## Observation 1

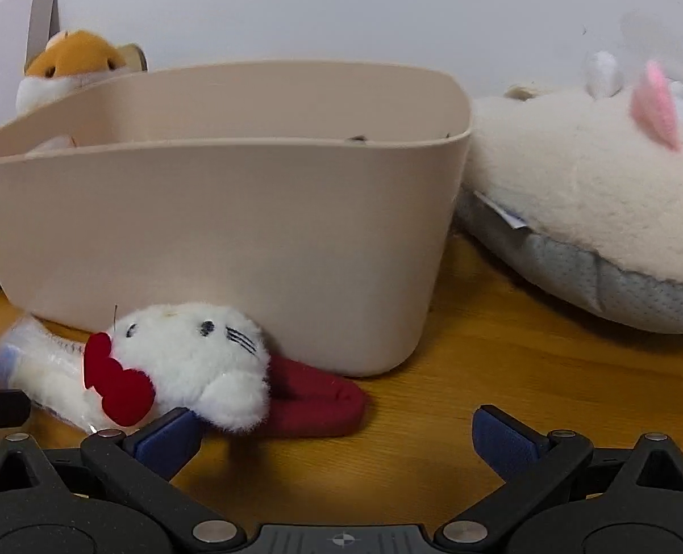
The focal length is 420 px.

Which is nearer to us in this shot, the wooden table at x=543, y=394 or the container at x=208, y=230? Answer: the container
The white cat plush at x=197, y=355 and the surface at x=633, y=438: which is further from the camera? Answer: the surface at x=633, y=438
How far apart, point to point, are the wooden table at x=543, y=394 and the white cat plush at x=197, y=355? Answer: roughly 165 mm
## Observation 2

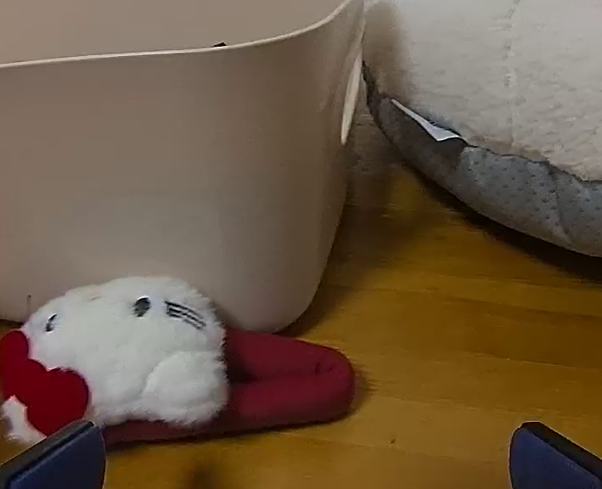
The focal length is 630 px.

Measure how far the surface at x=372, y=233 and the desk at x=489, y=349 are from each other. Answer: roughly 90 mm
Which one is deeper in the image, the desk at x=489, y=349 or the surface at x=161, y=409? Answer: the desk at x=489, y=349
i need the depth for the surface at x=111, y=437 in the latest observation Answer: roughly 190 mm
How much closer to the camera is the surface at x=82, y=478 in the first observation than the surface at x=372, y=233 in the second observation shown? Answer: 228 mm
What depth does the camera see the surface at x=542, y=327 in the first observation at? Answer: roughly 233 mm
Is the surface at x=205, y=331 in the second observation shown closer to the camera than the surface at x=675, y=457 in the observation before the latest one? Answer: no
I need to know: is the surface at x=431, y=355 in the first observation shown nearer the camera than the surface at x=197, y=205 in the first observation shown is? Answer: no
